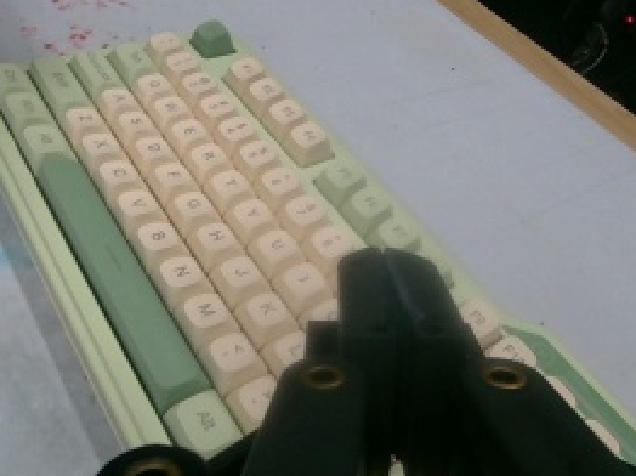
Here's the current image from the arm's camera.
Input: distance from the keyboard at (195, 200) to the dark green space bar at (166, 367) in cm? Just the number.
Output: 7.5
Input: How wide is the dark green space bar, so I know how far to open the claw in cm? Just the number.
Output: 1.6
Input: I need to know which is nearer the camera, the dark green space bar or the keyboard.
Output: dark green space bar
